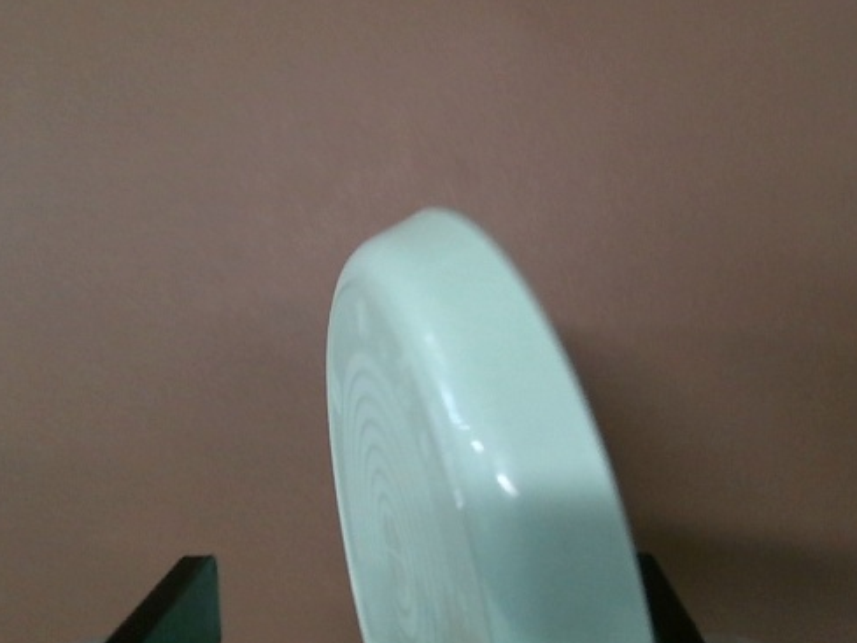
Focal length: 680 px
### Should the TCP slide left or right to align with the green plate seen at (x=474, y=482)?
right

